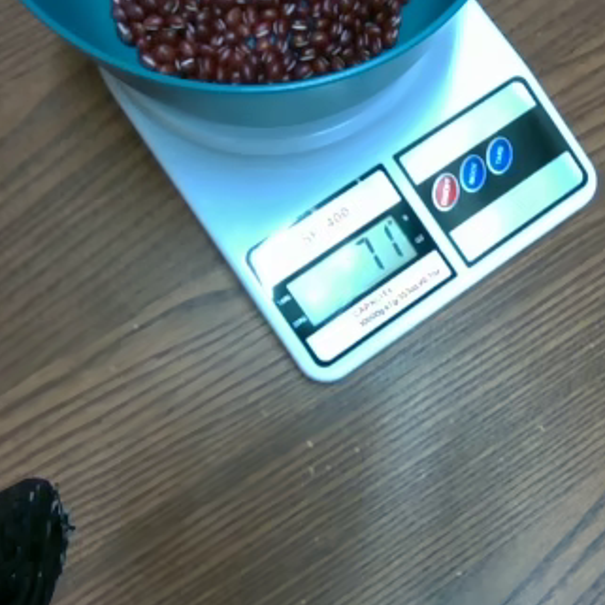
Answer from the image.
(1) How big is the display at column 376, row 251 along its longest side? Roughly is fine. Tell me briefly.
Solution: About 2 inches, I think.
(2) What's the range from the camera to the scale at column 368, row 206? Roughly is fine. Tell me briefly.
Solution: 10 inches.
(3) Wider than 1.2 inches? I mean the display at column 376, row 251.
Solution: no
